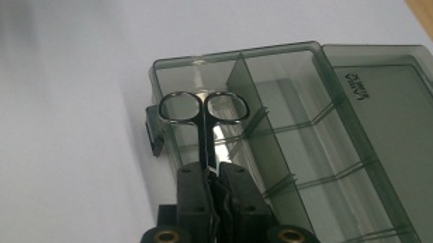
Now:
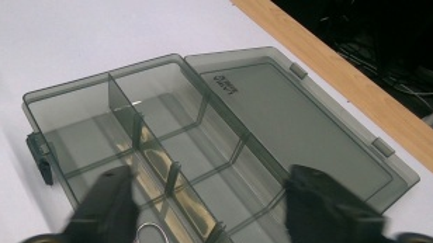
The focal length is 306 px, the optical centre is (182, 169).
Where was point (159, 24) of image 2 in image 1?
out of view
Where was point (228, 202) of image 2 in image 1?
[324, 220]
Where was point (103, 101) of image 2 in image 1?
[223, 77]
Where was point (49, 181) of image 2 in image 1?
[157, 154]
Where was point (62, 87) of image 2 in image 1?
[192, 60]
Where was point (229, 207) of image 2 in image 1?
[325, 225]
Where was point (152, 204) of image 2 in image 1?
hidden
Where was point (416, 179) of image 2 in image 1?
out of view
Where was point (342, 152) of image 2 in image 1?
out of view
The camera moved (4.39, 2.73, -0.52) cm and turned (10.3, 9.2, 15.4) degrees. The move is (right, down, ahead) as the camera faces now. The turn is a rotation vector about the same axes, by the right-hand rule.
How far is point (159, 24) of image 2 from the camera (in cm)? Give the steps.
In image 1: out of view, so can't triangulate
Estimated depth ≈ 35.1 cm
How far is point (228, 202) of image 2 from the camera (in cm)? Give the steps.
In image 1: (324, 220)
Lens distortion: small
Corrected for the turn = (324, 220) rotated by (-10.3, -9.2, -15.4) degrees = (287, 240)
Shift in x = 287 - 228 = 59 px
Pixels from centre = 287 - 182 = 105 px
Depth = (focal length * move right - pixels from centre * move ahead) / shift = (306 * 4.39 - 105 * (-0.52)) / 59 = (1343.34 - (-54.6)) / 59 = 1397.94 / 59 = 23.7 cm
